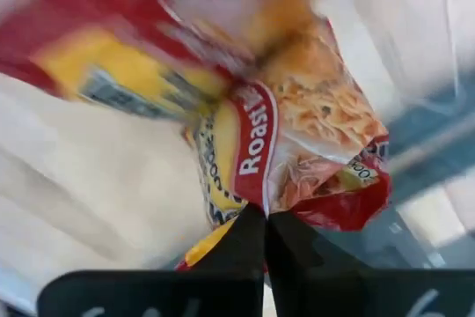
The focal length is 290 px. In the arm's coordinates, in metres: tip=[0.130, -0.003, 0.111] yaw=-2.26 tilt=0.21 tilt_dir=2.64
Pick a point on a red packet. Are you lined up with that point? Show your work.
Red packet: pixel (298, 132)
Where the gripper would land: (246, 95)
Error right in the picture ≈ 0.014 m
Error up in the picture ≈ 0.022 m, ignoring height (the point only appears below the landing spot because of the viewpoint)
Picture right, in the arm's axes = (cos(yaw), sin(yaw)) = (cos(-2.26), sin(-2.26)) = (-0.636, -0.772)
Picture up, in the arm's axes = (-sin(yaw), cos(yaw)) = (0.772, -0.636)
Move = error right * picture right + error up * picture up = 0.014 * (-0.636, -0.772) + 0.022 * (0.772, -0.636) = (0.008, -0.025) m
Goal = tip + move = (0.130, -0.003) + (0.008, -0.025) = (0.138, -0.028) m
Length of the move = sqrt(0.008^2 + (-0.025)^2) = 0.026 m
Lined up (within 0.02 m)? 0.026 >= 0.02, so no
